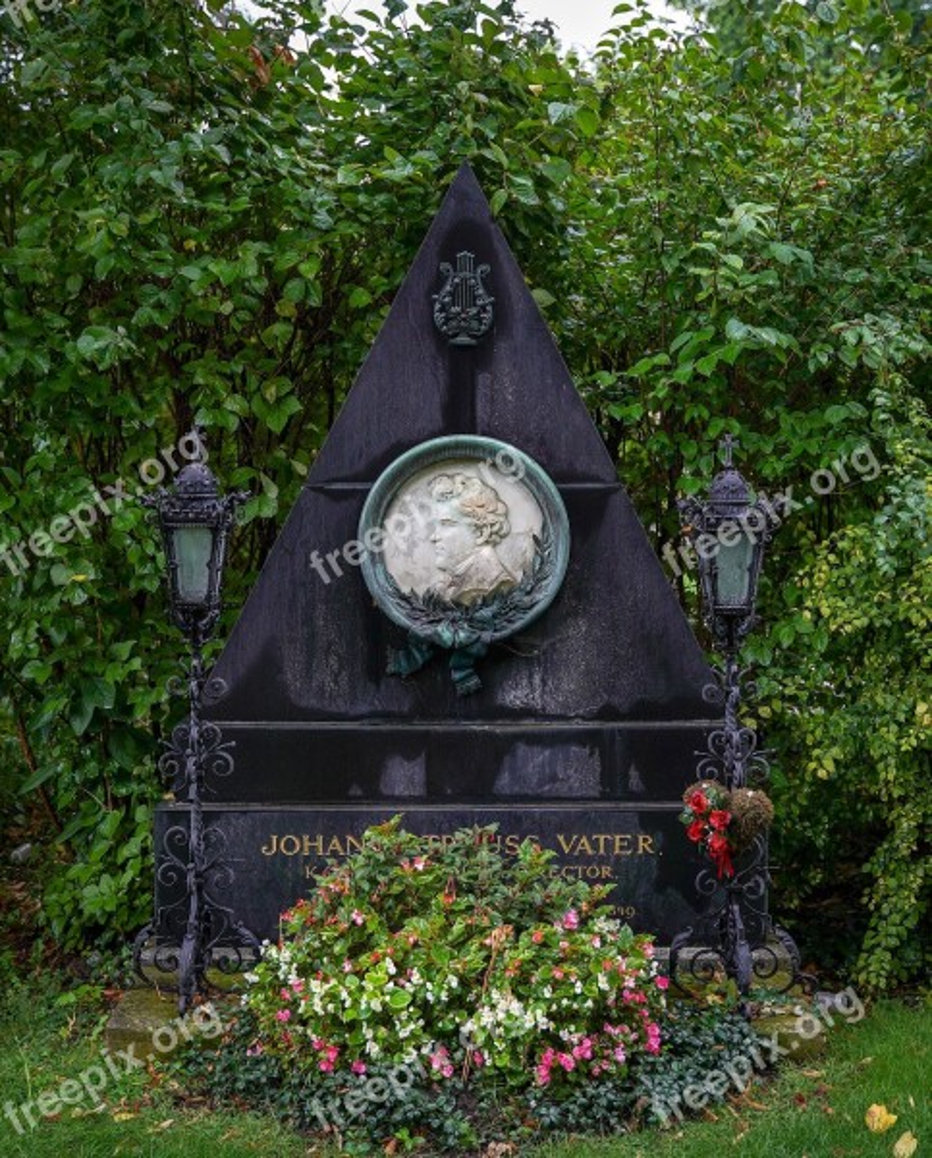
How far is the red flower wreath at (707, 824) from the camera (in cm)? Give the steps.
Endpoints: (712, 782), (720, 879)
True size ≈ 35.9 cm
Apparent size = sqrt((720 - 712)^2 + (879 - 782)^2) = 97 px
Focal length ≈ 1390 px
Depth = focal length * true size / apparent size = 1390 * 35.9 / 97 = 514.4 cm
